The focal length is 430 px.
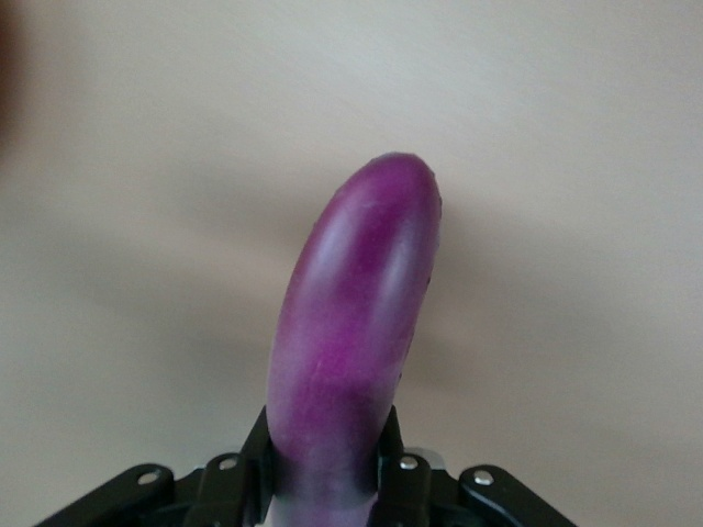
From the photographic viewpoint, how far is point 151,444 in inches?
10.16

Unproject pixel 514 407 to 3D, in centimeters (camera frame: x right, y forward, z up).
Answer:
(8.6, 22.8, -7.5)

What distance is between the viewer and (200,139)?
0.664ft

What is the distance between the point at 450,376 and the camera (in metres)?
0.226

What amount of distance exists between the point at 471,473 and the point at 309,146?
0.151 m

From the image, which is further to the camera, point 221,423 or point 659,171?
point 221,423

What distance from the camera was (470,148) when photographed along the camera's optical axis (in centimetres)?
19.3

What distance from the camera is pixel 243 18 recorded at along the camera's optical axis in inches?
7.30

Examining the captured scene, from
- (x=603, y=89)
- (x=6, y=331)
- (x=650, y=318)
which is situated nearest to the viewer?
(x=603, y=89)

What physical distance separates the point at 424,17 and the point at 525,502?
18.0 cm

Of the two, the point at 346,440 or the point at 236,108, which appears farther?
the point at 236,108

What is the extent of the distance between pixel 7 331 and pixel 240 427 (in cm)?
14.5

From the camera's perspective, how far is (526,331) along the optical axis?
0.705 feet

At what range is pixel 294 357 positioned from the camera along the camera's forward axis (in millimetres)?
110

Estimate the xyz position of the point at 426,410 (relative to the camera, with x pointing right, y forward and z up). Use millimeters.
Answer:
(40, 234, -78)

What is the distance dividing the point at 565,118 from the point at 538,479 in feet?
0.635

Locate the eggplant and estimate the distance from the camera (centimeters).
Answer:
(352, 328), 10.4 centimeters

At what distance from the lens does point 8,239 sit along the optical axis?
0.227 metres
